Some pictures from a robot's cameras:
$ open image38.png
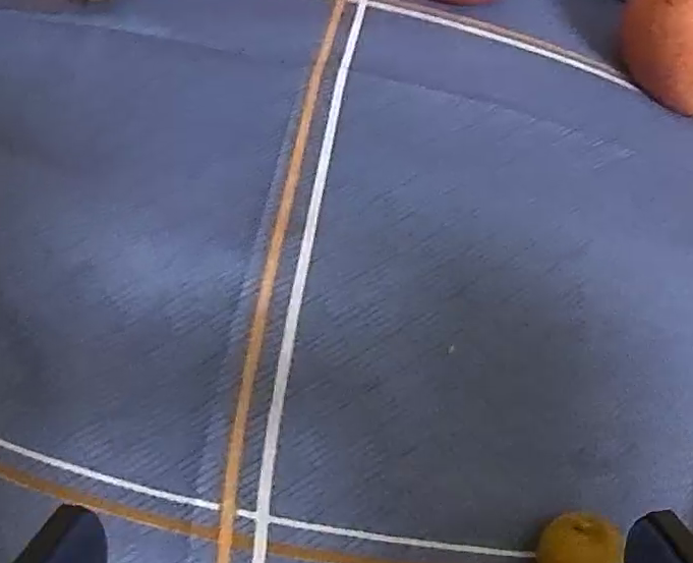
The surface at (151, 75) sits 22.9 centimetres from the camera.
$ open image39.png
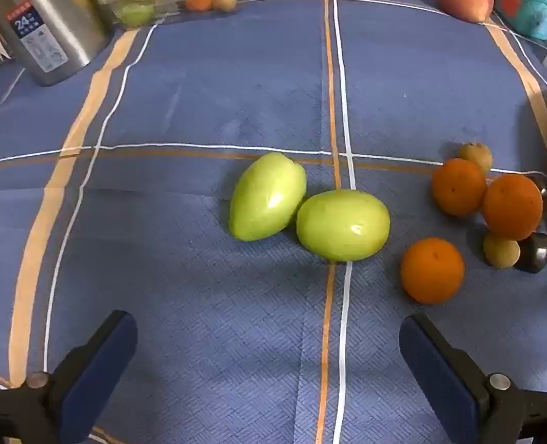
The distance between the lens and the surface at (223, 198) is 20.5 centimetres.
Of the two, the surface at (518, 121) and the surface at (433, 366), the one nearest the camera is the surface at (433, 366).
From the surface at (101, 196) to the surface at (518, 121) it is 35.7 centimetres.
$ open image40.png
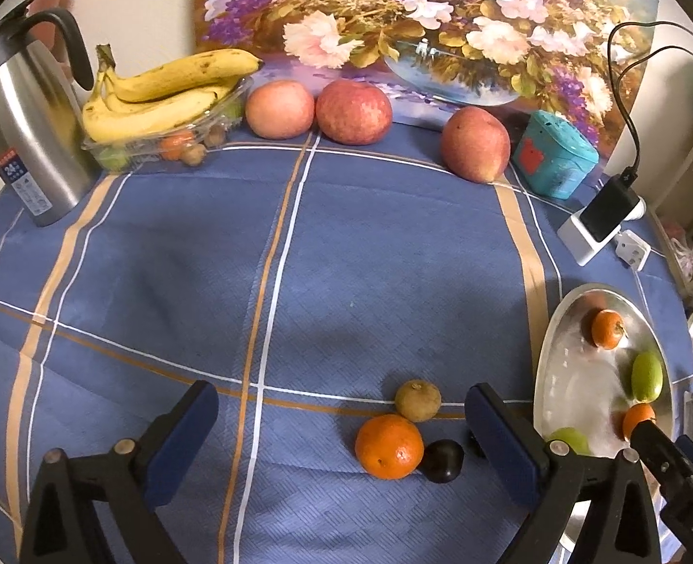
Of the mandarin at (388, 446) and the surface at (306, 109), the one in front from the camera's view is the mandarin at (388, 446).
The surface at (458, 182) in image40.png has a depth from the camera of 27.5 centimetres.
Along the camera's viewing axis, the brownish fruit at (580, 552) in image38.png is 15.5 centimetres out.
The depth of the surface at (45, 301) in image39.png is 18.5 centimetres.
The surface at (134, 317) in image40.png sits 17.8 centimetres from the camera.
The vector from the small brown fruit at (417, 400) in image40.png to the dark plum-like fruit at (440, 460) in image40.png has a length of 3.9 centimetres.
